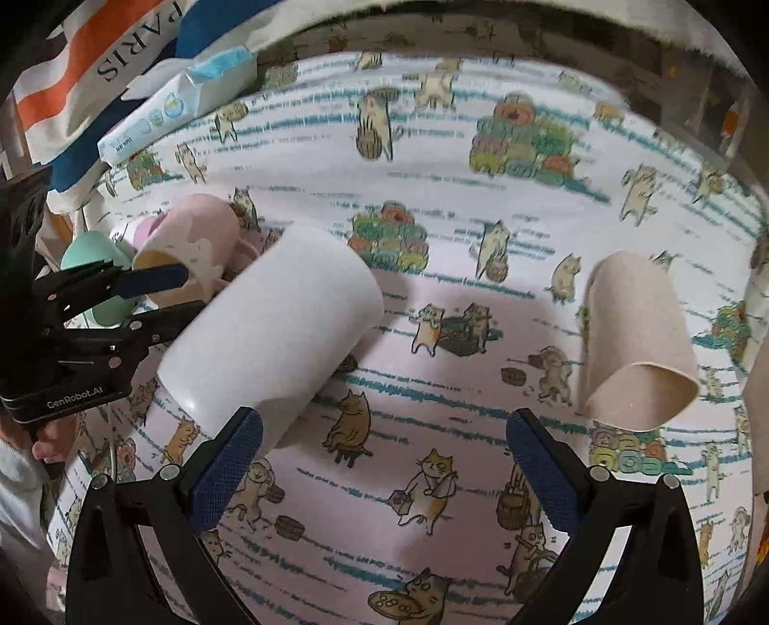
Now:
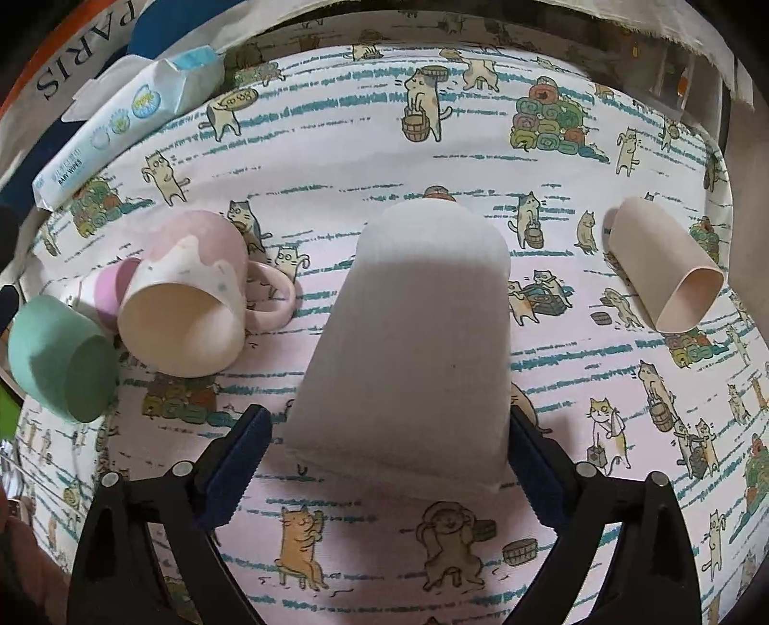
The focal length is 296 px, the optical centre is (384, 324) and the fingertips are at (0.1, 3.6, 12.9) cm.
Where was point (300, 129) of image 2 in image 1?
[277, 141]
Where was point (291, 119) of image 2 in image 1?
[271, 133]
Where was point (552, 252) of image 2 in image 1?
[509, 290]
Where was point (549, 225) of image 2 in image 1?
[518, 260]
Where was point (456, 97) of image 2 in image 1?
[407, 117]
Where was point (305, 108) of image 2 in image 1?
[280, 124]
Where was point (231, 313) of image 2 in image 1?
[198, 280]
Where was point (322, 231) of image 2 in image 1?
[300, 223]
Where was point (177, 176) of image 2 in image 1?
[197, 163]
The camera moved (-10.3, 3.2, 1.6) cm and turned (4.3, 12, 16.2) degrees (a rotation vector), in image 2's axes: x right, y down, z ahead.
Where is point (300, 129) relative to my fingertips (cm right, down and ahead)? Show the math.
Match in image 1: (277, 141)
Lens distortion: too large to triangulate
Depth by eye ≈ 15.9 cm
Right of the camera ≈ -5.6 cm
Down from the camera ≈ -12.9 cm
From the fingertips = (right, down, depth) - fingertips = (-5.6, -12.9, 15.9) - (0.1, 3.6, 12.9) = (-5.7, -16.5, 3.0) cm
Would the fingertips close on that exact spot? no
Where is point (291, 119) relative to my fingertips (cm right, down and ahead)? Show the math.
Match in image 1: (271, 133)
Lens distortion: too large to triangulate
Depth by eye ≈ 15.3 cm
Right of the camera ≈ -6.1 cm
Down from the camera ≈ -13.4 cm
From the fingertips = (right, down, depth) - fingertips = (-6.1, -13.4, 15.3) - (0.1, 3.6, 12.9) = (-6.2, -17.0, 2.4) cm
Would the fingertips close on that exact spot? no
